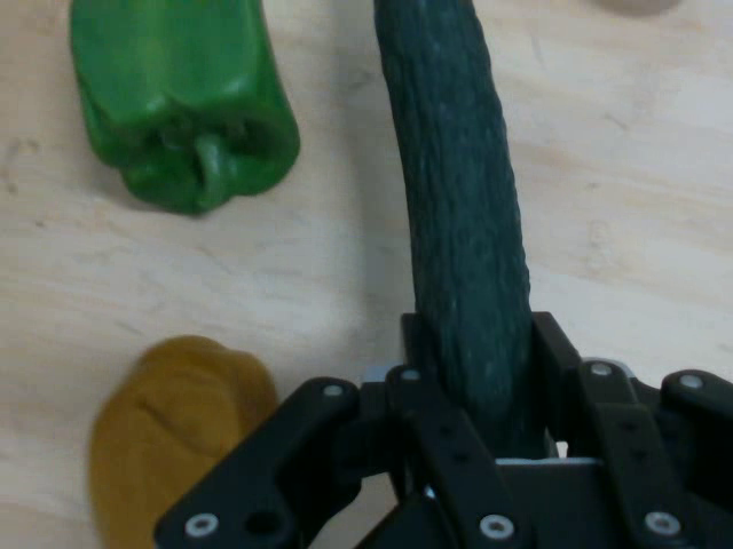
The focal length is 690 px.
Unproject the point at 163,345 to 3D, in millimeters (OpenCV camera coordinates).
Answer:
(-62, 22, 213)

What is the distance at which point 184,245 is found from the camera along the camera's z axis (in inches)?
10.28

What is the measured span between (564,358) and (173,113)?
134 millimetres

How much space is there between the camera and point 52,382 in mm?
245

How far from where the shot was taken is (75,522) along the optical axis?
0.763 feet

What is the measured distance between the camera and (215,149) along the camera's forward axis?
233mm

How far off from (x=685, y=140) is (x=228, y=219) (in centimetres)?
18.7

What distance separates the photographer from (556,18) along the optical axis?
301 mm

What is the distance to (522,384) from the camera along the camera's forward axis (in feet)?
0.57

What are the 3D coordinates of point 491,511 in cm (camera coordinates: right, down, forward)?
(1.7, 3.3, 9.7)

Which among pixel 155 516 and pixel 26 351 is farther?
pixel 26 351

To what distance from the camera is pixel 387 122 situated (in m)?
0.28

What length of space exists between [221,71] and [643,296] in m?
0.17

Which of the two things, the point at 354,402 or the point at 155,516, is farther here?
the point at 155,516

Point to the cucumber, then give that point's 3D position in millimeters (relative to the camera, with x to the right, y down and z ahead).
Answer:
(458, 206), at (24, -17, 179)

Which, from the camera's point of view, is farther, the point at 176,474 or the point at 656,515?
the point at 176,474

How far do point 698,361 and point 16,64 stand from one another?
0.944 feet

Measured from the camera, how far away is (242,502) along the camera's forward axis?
0.11 meters
